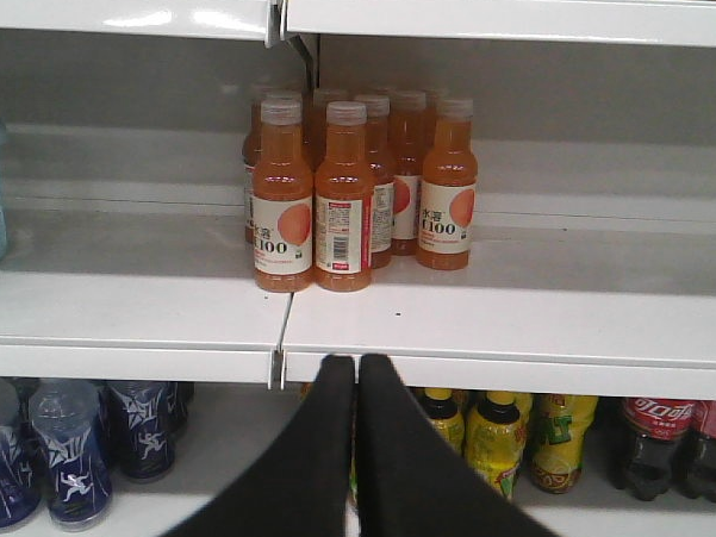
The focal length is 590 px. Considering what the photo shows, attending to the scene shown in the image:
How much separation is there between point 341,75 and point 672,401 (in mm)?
578

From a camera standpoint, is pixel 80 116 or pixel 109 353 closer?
pixel 109 353

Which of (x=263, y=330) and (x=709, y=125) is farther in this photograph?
(x=709, y=125)

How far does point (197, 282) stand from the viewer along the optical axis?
0.651m

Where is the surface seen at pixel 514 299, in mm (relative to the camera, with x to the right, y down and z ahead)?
(169, 34, 642)

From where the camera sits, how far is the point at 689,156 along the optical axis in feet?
2.646

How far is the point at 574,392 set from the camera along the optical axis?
54.1 centimetres

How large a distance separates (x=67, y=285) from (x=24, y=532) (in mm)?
309

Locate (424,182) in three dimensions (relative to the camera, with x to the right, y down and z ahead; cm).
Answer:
(7.7, -9.9, 67.9)

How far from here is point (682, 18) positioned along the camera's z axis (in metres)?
0.407

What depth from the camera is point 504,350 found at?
54.7cm

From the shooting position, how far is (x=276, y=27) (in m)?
0.423

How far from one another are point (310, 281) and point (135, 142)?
0.348 metres

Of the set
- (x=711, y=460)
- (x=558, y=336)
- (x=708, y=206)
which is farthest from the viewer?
(x=708, y=206)

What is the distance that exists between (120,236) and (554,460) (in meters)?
0.622

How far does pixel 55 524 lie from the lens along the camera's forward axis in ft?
2.338

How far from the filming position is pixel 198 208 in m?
0.839

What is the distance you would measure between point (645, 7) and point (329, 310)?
14.82 inches

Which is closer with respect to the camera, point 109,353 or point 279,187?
point 109,353

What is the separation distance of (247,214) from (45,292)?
0.795 feet

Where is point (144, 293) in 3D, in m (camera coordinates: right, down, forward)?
(-0.224, 0.026, 0.623)

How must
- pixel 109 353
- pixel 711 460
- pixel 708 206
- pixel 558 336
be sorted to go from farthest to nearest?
pixel 708 206
pixel 711 460
pixel 558 336
pixel 109 353

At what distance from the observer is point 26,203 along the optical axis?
2.733ft
